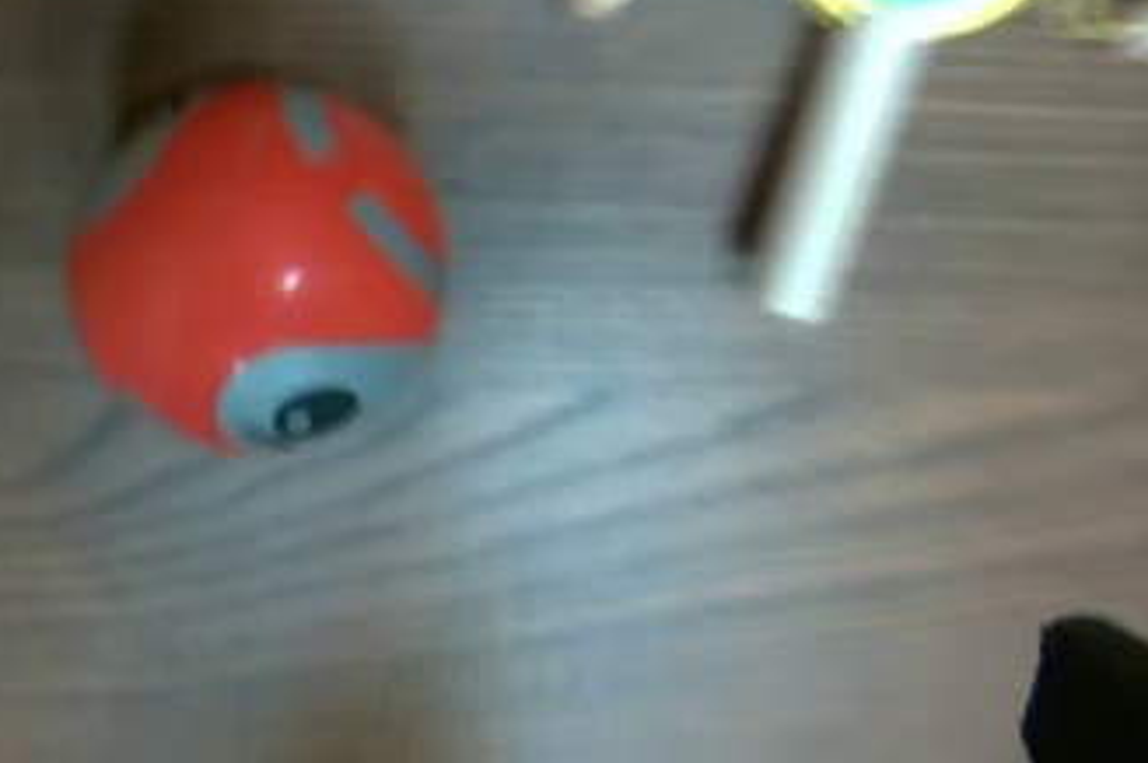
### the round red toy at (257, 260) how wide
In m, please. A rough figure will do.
Roughly 0.05 m

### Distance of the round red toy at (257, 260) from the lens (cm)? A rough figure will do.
Roughly 15 cm

